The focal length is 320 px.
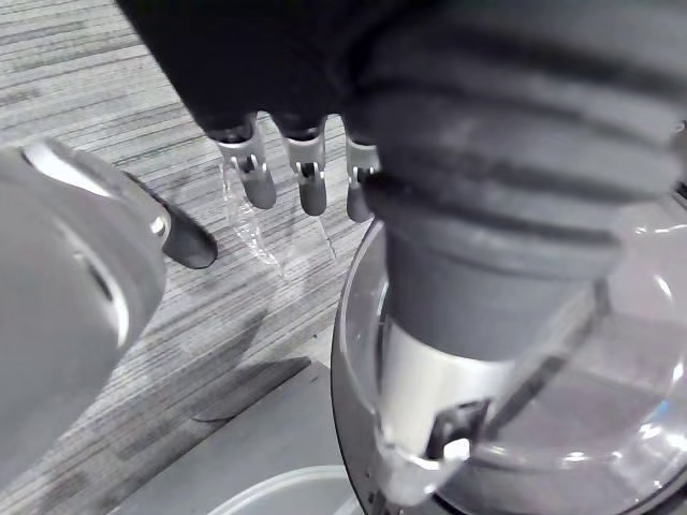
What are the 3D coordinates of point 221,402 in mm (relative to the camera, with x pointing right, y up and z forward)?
(-238, -242, 591)

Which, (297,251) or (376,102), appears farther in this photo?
(297,251)

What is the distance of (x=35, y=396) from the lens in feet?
0.419

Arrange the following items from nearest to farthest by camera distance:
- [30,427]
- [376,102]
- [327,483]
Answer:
[376,102]
[30,427]
[327,483]

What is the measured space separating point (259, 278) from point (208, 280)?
3.38 inches

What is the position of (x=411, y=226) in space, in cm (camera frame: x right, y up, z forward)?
(1.0, 0.7, 5.4)

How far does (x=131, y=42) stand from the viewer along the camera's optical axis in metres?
0.484

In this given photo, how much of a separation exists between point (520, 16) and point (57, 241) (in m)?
0.183

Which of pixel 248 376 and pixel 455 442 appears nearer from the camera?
pixel 455 442

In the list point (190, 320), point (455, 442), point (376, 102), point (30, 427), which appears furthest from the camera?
point (190, 320)

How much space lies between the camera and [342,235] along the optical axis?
0.680 metres

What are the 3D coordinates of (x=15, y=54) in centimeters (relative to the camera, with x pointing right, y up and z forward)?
(-45.7, 29.3, 42.6)

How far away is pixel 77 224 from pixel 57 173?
0.040 meters

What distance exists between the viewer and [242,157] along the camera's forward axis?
138 mm

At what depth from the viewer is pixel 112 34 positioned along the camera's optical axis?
473mm

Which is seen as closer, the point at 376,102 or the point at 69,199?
the point at 376,102

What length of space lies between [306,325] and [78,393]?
1.667 ft

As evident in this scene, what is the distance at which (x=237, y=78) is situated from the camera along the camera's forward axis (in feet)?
0.205

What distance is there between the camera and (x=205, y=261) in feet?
1.803

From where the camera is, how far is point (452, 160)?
47mm

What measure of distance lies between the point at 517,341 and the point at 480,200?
31 millimetres

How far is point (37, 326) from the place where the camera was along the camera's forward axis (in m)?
0.125
